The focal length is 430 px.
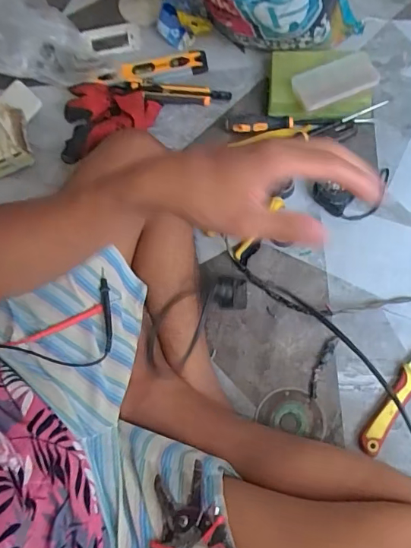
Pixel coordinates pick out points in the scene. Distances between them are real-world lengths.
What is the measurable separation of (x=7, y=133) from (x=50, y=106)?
22.5 cm

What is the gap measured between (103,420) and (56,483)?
7.6 cm

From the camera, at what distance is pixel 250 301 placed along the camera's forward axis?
63.7 centimetres

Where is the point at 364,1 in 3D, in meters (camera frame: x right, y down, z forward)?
(0.307, -0.520, 0.826)

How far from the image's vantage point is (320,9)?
0.664m

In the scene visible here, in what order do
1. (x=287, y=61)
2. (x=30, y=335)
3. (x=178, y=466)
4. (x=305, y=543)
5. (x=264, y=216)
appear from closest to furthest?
1. (x=264, y=216)
2. (x=305, y=543)
3. (x=178, y=466)
4. (x=30, y=335)
5. (x=287, y=61)

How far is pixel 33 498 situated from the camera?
1.348ft

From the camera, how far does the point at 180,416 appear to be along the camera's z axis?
1.640 feet

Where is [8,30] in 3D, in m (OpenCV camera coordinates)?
(-0.293, -0.367, 0.728)

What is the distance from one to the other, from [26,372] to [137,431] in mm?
134

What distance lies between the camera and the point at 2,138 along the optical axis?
72.2 cm

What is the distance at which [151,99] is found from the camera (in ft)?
2.540

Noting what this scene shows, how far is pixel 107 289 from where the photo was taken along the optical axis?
1.783ft

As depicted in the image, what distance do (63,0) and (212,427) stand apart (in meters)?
0.891

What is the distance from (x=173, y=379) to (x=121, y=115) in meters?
0.450

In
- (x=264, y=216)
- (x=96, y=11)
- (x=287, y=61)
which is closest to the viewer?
(x=264, y=216)

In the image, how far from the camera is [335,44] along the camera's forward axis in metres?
0.777

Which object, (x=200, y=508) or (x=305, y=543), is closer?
(x=305, y=543)

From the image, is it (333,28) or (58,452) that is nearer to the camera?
(58,452)

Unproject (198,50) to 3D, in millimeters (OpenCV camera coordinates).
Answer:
(-7, -395, 806)

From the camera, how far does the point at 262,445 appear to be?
1.438 ft

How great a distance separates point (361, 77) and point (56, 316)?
0.568 metres

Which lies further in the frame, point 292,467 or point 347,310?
point 347,310
